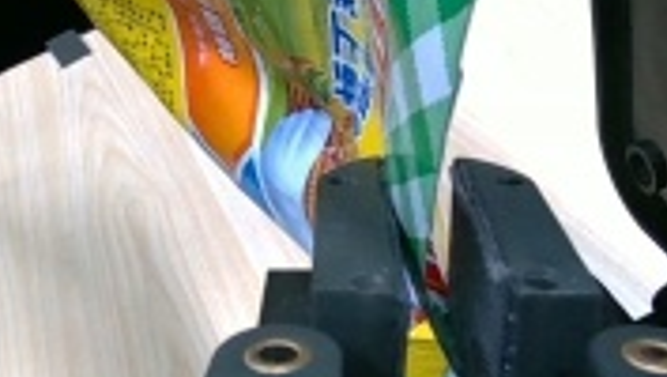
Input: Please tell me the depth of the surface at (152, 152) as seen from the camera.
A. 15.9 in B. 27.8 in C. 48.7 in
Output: A.
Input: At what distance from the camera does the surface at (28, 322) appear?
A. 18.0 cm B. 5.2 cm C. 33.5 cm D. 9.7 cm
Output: C.
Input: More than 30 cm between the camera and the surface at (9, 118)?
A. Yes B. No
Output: A.
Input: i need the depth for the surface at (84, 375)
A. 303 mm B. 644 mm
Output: A.
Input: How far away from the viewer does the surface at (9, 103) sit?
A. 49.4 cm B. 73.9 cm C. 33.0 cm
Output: A.
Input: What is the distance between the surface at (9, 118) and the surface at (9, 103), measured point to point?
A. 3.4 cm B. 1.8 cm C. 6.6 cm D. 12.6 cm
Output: B.
